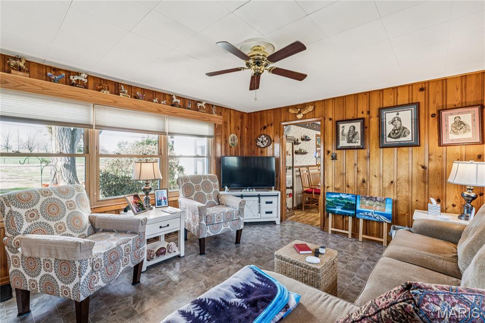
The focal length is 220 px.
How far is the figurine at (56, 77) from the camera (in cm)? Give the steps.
Endpoints: (47, 75), (64, 76)
Physical span: about 20.9 cm
Span in pixels = sqrt((64 - 47)^2 + (76 - 75)^2) = 17 px
Distance = focal length * physical span / span in pixels = 220 * 20.9 / 17 = 270.5 cm
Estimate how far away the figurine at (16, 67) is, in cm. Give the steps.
Endpoints: (7, 64), (26, 64)
Physical span: about 20.7 cm
Span in pixels = 26 - 7 = 19 px
Distance = focal length * physical span / span in pixels = 220 * 20.7 / 19 = 239.7 cm
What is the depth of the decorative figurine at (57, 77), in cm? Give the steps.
Endpoints: (46, 74), (64, 77)
Physical span: about 21.3 cm
Span in pixels = sqrt((64 - 46)^2 + (77 - 74)^2) = 18 px
Distance = focal length * physical span / span in pixels = 220 * 21.3 / 18 = 260.3 cm
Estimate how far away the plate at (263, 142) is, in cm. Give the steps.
Endpoints: (255, 141), (272, 141)
Physical span: about 37.8 cm
Span in pixels = 272 - 255 = 17 px
Distance = focal length * physical span / span in pixels = 220 * 37.8 / 17 = 489.2 cm
